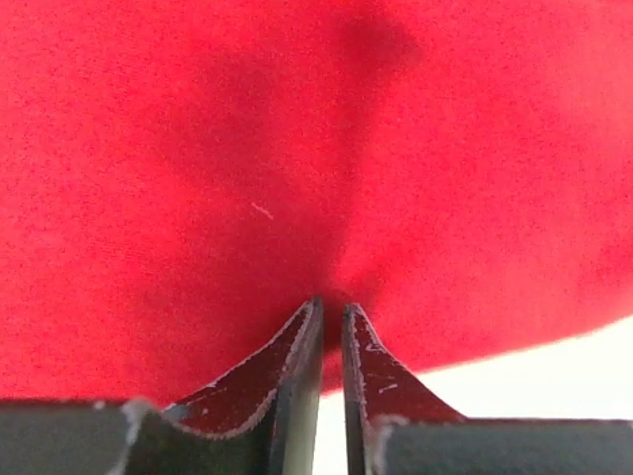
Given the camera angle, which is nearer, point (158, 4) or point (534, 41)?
point (158, 4)

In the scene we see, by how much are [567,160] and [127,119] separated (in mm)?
129

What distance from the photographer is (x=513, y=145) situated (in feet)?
0.517

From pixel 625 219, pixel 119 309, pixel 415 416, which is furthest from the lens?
pixel 625 219

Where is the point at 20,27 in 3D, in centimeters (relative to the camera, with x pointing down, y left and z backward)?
(-4.3, 6.1, -11.4)

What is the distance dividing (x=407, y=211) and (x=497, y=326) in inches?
2.34

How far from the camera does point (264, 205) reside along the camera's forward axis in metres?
0.144

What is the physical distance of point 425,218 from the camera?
157mm

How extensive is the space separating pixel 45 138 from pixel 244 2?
55mm

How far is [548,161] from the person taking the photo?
16.2 centimetres

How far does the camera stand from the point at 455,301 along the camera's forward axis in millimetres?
169

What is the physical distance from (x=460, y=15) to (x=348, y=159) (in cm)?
4.8

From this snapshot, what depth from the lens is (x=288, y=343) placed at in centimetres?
10.9

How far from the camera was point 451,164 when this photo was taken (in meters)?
0.154

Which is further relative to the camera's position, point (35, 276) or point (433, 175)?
point (433, 175)

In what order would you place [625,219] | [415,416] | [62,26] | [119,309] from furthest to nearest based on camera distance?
1. [625,219]
2. [119,309]
3. [62,26]
4. [415,416]

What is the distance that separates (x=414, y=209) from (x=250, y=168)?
0.161 ft

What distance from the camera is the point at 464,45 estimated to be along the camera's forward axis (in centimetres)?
14.3

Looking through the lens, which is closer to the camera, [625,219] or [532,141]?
[532,141]

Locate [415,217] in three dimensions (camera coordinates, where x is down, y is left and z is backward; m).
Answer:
(-0.006, -0.030, -0.156)

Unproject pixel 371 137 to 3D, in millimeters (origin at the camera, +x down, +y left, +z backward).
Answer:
(-27, -15, -146)

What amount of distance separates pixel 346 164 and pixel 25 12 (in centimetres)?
8.0

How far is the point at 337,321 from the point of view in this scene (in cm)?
12.5
